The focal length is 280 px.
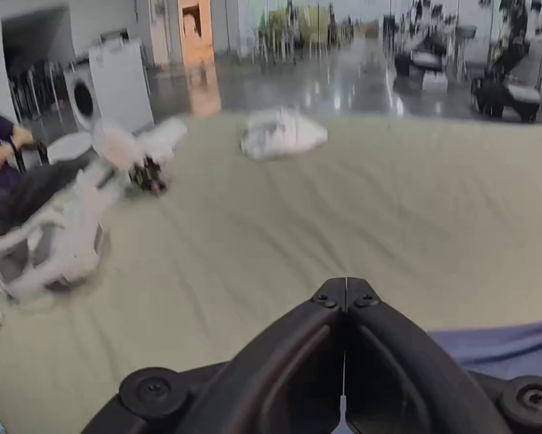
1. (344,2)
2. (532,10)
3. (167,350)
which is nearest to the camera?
(167,350)

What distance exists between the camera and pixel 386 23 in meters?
5.00

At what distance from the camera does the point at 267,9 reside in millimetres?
5459

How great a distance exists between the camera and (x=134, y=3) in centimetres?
501.8

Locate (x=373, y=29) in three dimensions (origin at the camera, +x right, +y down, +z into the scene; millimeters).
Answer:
(2240, -4446, 5162)

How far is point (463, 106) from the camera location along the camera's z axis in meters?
2.13

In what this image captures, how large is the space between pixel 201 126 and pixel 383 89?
270.5 centimetres

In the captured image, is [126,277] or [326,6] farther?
[326,6]

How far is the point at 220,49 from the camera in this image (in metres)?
5.96

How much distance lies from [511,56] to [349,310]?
112.75 inches

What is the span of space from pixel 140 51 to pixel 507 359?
2.80 m

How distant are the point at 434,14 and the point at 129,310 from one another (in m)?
4.24

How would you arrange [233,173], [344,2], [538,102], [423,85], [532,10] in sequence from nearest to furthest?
[233,173] < [532,10] < [538,102] < [423,85] < [344,2]

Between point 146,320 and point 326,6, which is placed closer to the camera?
point 146,320

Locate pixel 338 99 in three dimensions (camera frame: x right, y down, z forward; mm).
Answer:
(686, -1252, 2700)

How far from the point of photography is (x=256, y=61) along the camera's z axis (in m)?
5.17

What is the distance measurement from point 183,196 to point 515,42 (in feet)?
9.24

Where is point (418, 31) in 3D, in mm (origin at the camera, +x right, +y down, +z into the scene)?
(1903, -2524, 2764)

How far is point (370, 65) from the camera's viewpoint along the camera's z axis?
3999mm

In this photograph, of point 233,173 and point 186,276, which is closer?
point 186,276

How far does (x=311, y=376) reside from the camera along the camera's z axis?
0.08 meters

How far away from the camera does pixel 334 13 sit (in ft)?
17.03

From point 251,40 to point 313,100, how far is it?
13.431 feet
